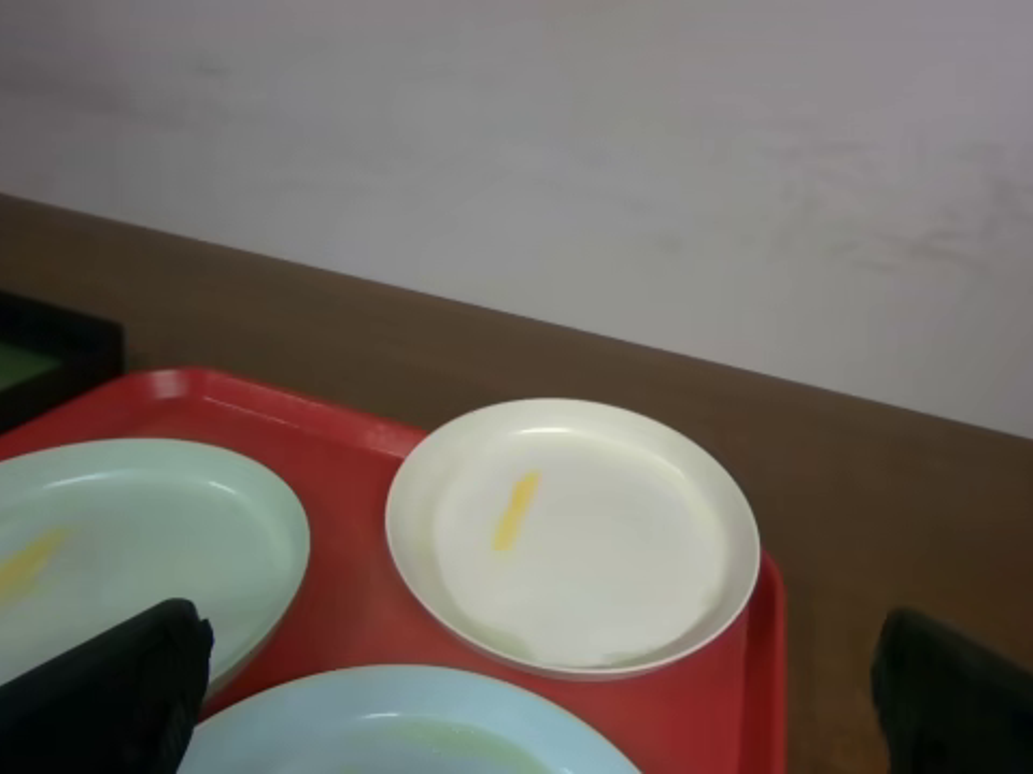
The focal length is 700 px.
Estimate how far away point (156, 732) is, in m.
0.084
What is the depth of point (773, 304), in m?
0.583
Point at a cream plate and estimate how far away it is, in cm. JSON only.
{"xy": [575, 527], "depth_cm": 37.6}
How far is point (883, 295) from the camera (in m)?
0.554
